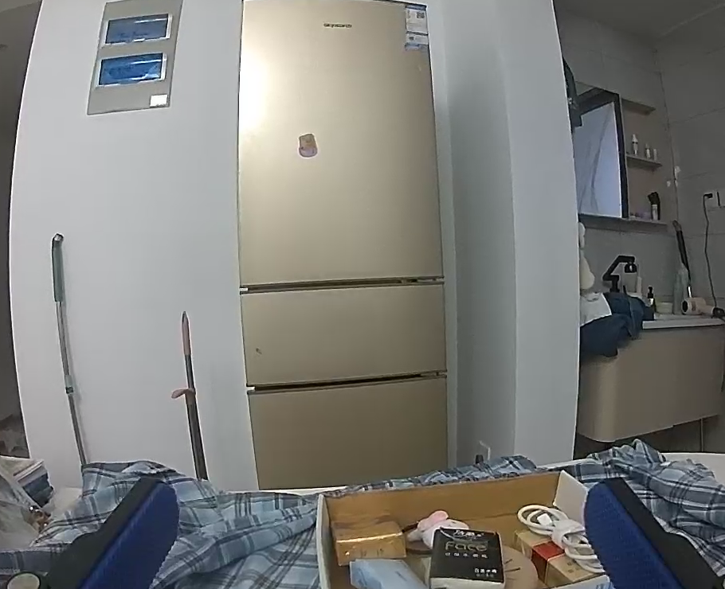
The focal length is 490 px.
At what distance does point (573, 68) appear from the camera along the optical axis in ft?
6.30

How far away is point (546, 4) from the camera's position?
1.41 meters

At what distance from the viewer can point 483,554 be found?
28.2 cm

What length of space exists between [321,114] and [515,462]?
96.8 centimetres

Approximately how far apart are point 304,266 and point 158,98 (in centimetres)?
97.2

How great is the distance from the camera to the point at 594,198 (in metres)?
2.04

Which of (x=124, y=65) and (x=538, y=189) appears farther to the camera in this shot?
(x=124, y=65)

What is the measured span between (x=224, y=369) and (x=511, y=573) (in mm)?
1470

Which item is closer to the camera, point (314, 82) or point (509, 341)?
point (314, 82)

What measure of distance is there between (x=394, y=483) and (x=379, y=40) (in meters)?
1.16

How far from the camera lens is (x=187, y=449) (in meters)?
1.61

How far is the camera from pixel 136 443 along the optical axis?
5.165ft

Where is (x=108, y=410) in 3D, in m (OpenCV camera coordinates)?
(-0.916, 0.396, 1.555)

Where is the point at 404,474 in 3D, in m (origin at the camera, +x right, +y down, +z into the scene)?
(0.110, 0.481, 1.246)

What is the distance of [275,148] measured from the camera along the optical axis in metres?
1.18

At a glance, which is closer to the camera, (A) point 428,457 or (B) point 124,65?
(A) point 428,457

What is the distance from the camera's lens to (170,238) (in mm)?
1599

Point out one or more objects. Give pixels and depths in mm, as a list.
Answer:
- gold fridge [339,240]: 1210 mm
- light blue pack [391,585]: 275 mm
- black tissue pack [467,561]: 275 mm
